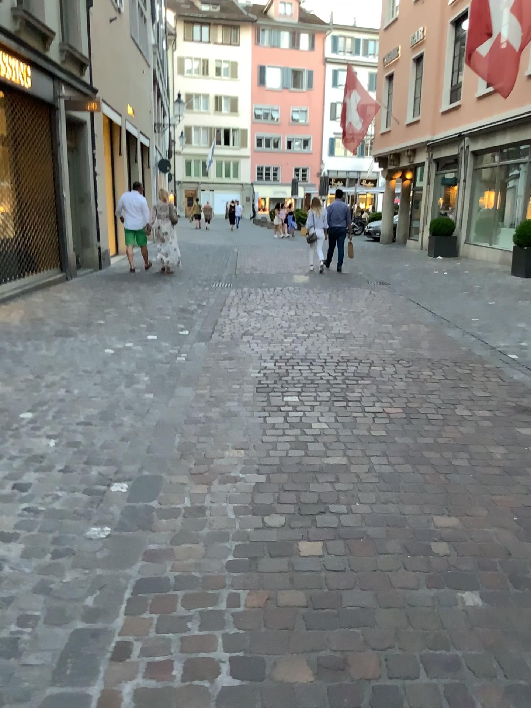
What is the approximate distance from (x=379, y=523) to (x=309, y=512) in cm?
30

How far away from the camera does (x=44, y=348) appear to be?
4930mm

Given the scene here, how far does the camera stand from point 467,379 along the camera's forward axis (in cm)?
457

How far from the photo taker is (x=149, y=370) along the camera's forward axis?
4598mm

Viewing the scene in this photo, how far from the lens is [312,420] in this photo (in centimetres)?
366

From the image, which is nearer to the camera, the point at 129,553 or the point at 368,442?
the point at 129,553

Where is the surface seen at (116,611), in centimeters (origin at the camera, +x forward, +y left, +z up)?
(193, 49, -87)

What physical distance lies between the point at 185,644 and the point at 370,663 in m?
0.55

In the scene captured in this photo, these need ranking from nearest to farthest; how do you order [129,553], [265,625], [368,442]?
[265,625] < [129,553] < [368,442]

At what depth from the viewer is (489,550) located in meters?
2.23

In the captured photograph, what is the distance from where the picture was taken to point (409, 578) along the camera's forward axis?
6.78ft

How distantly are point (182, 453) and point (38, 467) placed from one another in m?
0.73

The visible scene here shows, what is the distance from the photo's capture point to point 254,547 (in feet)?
7.45

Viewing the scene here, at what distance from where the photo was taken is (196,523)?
2477 mm

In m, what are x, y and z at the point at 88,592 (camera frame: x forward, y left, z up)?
(2.04, 0.61, -0.85)

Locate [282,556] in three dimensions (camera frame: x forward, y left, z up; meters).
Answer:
(2.21, -0.07, -0.79)

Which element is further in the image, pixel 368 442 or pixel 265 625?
pixel 368 442

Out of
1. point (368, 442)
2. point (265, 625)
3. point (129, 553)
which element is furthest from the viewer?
point (368, 442)

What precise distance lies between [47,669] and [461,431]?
2559 mm

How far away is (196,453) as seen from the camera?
3201mm

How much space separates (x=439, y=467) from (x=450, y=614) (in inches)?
45.3

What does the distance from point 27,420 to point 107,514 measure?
126cm

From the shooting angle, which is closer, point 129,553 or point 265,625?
point 265,625
